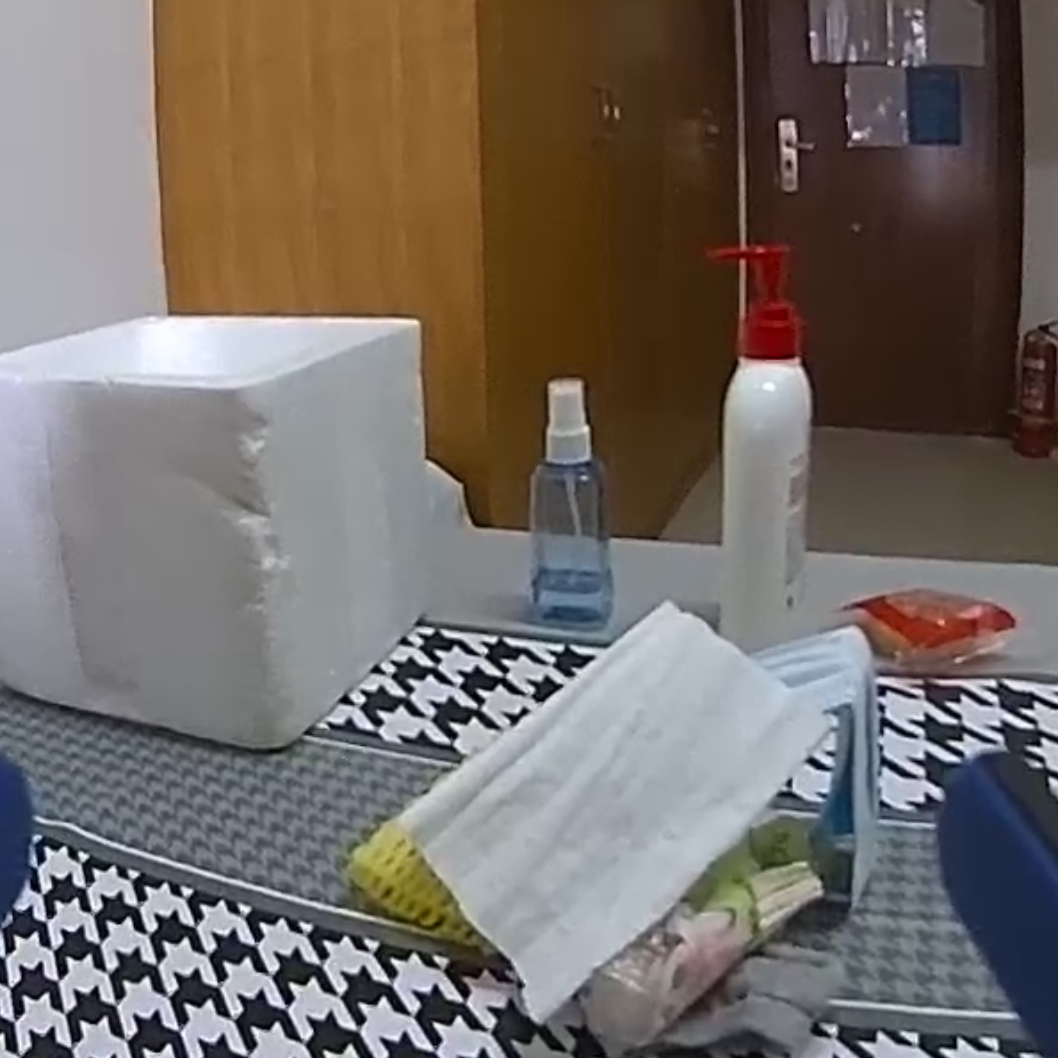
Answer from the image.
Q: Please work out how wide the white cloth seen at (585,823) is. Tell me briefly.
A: Probably around 11.4 centimeters.
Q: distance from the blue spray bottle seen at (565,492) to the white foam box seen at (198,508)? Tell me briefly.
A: Best guess: 20.5 centimeters.
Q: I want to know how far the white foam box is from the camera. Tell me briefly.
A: Roughly 42.6 centimeters.
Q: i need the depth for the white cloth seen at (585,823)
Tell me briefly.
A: About 31.2 centimeters from the camera.
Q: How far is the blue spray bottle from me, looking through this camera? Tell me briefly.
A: Depth: 55.9 centimeters.
